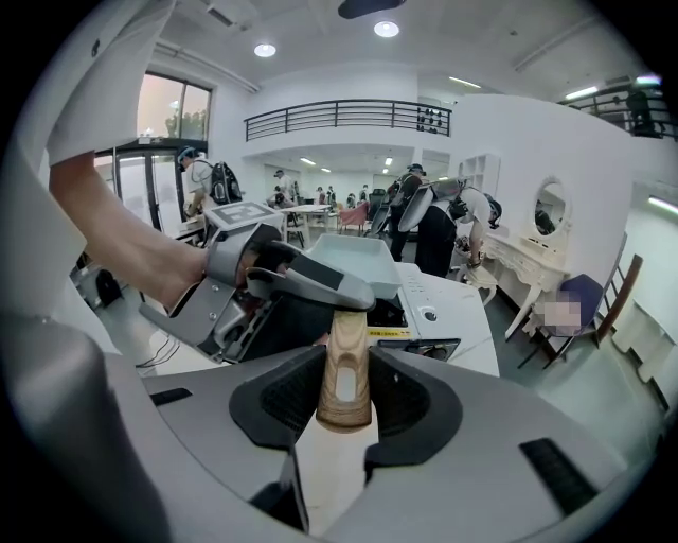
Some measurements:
**Question:** How far off is pixel (254, 152) from whoever took this picture? Tell me briefly.
**Answer:** Depth: 398cm.

**Question:** Which is closer: pixel (263, 139), pixel (425, 142)? Answer in a sentence.
**Answer:** Pixel (425, 142) is closest.

**Question:** Which lies at the greater depth: pixel (259, 302) or pixel (459, 320)? Answer in a sentence.
**Answer:** Pixel (459, 320) lies farther out.

